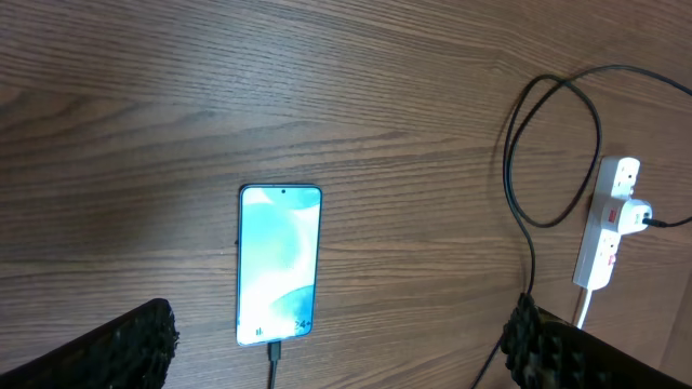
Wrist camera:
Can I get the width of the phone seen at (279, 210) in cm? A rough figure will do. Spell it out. seven centimetres
